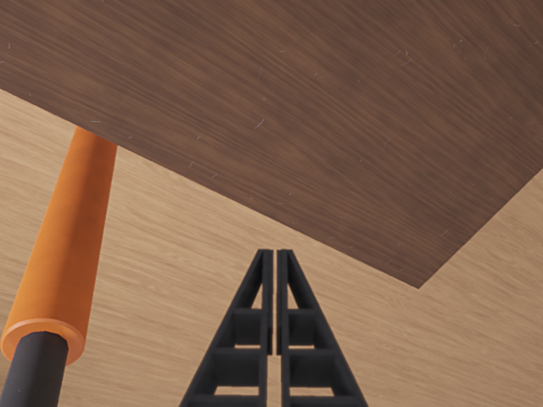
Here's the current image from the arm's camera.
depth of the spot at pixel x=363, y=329 Roughly 2115 mm.
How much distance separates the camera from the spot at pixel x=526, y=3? Estimated at 442 mm.
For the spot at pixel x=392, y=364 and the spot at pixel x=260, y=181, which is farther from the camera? The spot at pixel x=392, y=364 is more distant.
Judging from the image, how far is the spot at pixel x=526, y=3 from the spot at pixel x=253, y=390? ~2096 mm
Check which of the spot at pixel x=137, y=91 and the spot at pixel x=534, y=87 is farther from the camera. The spot at pixel x=534, y=87 lies farther out.
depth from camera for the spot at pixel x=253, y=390 Estimated at 2203 mm.
